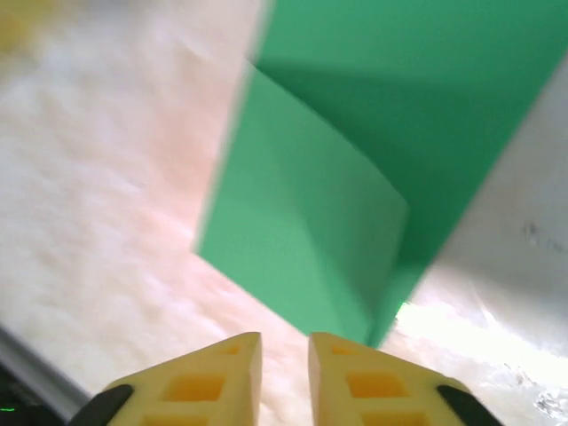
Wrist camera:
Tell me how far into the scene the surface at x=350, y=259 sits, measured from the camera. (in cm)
The surface at x=350, y=259 sits about 13.2cm away.
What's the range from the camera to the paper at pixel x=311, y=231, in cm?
I'd estimate 13.8cm.
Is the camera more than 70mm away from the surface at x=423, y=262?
Yes.
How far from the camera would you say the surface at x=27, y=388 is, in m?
That's 0.304m.
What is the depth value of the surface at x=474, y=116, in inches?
About 4.1in.
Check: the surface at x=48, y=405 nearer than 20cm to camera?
No.
